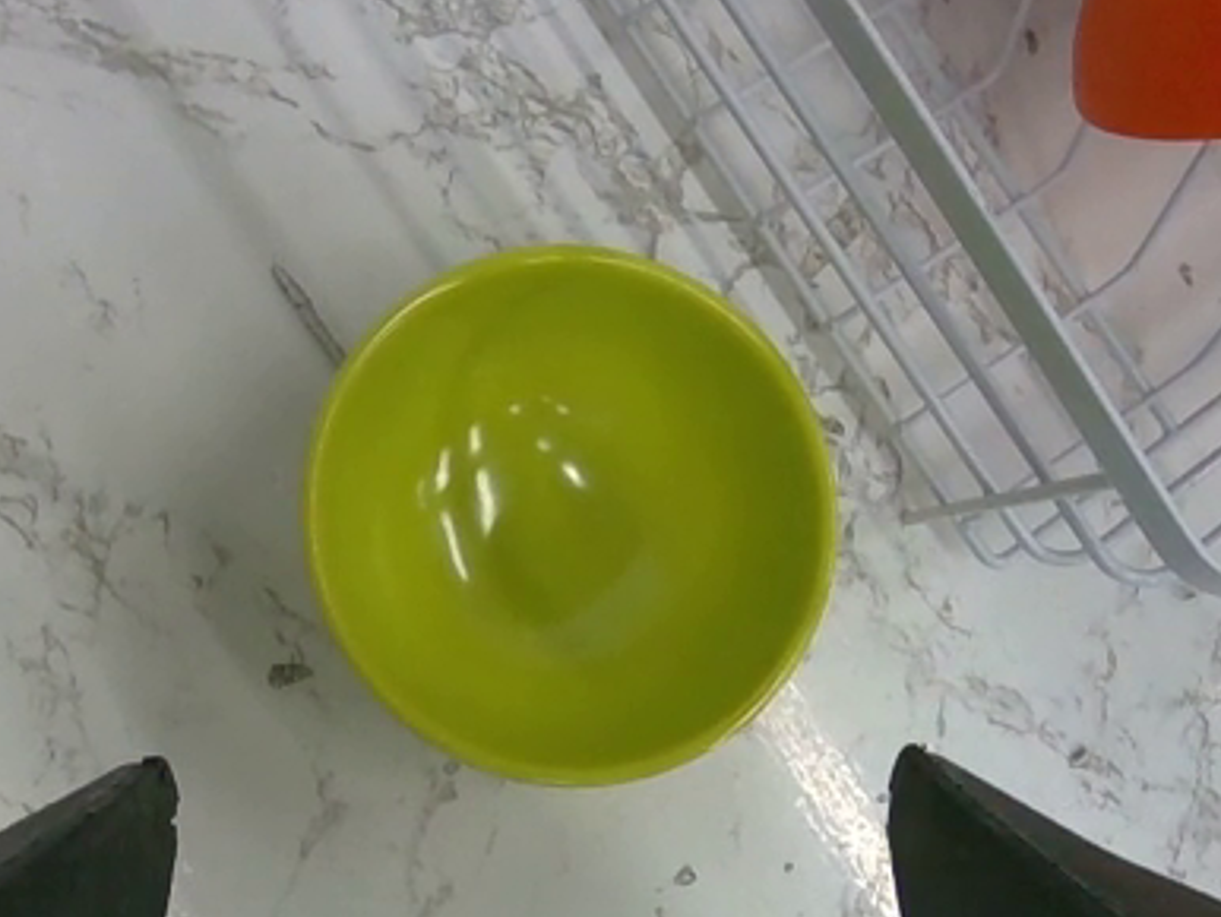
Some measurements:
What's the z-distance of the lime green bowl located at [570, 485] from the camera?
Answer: 29.8 centimetres
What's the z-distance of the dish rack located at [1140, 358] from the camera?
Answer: 34.2 centimetres
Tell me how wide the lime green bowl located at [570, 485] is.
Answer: 10.8 centimetres
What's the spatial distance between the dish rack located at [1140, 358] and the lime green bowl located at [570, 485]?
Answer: 17.0 centimetres
